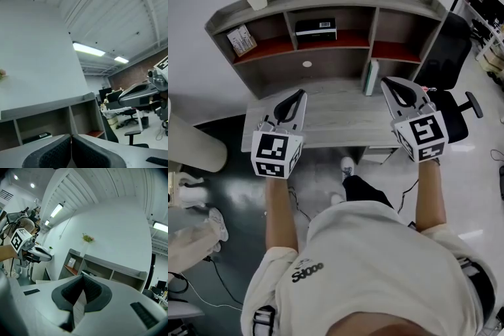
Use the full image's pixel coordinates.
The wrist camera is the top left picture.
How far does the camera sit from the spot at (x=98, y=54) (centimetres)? It's about 253.6 centimetres away.
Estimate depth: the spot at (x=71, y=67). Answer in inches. The depth is 32.1 inches.
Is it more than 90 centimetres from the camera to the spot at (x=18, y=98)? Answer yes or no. No.
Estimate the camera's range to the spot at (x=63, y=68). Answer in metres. Its depth is about 0.753 metres.
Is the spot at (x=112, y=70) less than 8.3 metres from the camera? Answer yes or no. Yes.
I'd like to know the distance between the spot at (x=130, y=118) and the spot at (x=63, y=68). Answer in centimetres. Roughly 328.4 centimetres in a straight line.
